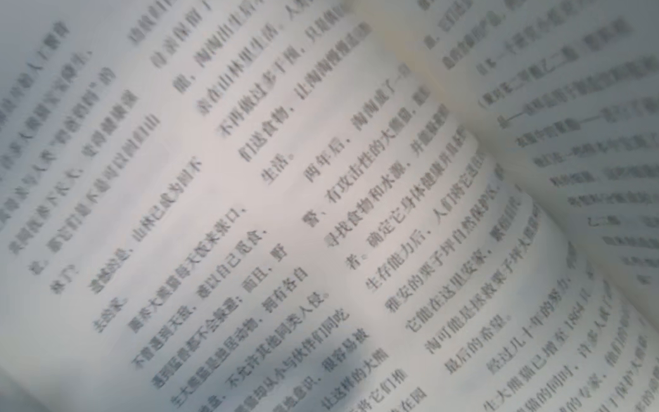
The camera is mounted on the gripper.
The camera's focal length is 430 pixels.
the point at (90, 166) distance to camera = 11.1 cm
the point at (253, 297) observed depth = 12.3 cm
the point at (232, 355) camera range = 12.6 cm
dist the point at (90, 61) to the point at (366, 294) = 9.8 cm
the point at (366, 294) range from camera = 12.8 cm
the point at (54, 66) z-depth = 10.8 cm
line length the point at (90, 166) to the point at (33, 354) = 6.1 cm
